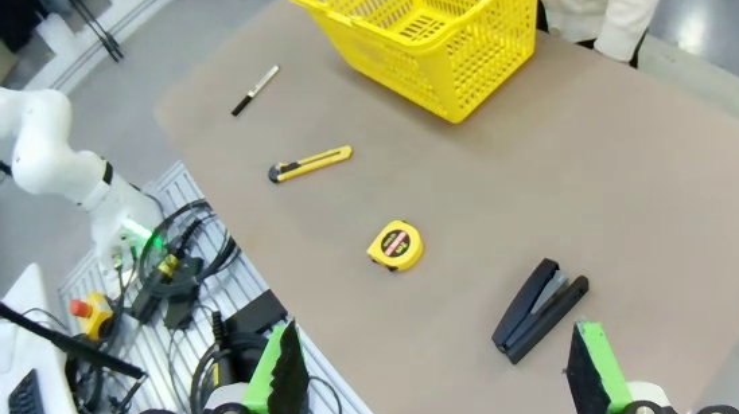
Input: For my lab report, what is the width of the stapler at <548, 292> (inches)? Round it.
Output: 2 in
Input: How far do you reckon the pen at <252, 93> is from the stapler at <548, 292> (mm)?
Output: 692 mm
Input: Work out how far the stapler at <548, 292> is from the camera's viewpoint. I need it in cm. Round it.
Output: 51 cm
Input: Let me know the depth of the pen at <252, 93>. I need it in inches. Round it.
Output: 36 in
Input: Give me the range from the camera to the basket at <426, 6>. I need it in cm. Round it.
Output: 89 cm
